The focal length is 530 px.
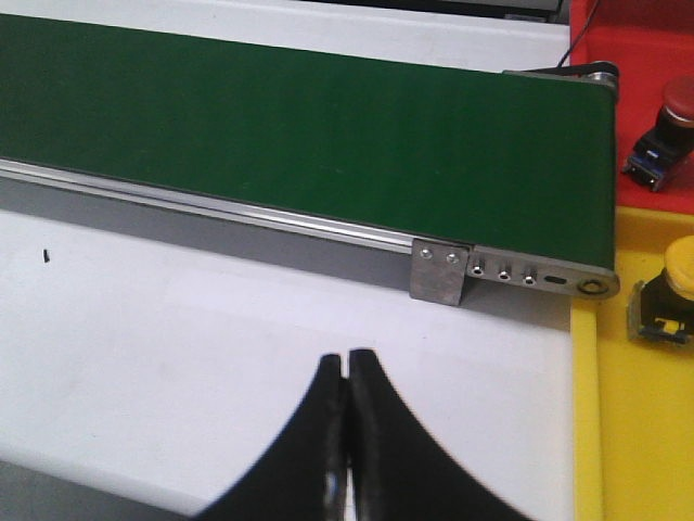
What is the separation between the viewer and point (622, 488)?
0.952 feet

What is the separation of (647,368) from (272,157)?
10.46 inches

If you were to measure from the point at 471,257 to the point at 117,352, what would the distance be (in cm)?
23.9

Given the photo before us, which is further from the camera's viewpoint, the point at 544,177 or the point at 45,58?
the point at 45,58

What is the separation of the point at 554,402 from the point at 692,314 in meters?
0.089

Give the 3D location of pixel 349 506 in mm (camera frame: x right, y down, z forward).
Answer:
(1, 44, 92)

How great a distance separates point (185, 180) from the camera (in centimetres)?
34.3

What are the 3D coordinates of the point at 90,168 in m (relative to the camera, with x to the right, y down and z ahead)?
(-0.167, -0.052, 0.356)

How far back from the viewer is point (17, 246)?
41.6 centimetres

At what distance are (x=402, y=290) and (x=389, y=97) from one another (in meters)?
0.134

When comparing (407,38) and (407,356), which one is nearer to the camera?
(407,356)

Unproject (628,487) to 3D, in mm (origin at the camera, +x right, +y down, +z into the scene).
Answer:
(153, 129, 290)

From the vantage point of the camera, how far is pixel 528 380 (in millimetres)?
328

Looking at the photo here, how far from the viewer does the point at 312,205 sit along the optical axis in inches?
12.81

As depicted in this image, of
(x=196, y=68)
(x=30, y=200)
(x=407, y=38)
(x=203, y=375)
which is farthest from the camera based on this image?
(x=407, y=38)

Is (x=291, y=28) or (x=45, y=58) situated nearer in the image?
(x=45, y=58)

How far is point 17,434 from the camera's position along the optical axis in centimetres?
33.4

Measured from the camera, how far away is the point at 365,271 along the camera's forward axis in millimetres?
379

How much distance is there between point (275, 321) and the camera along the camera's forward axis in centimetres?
36.3

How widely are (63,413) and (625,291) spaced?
36.9cm

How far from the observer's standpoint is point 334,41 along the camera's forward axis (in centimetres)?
52.7

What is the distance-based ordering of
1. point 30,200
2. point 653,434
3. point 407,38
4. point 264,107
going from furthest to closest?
point 407,38 > point 30,200 > point 264,107 > point 653,434

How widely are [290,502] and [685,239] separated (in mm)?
293
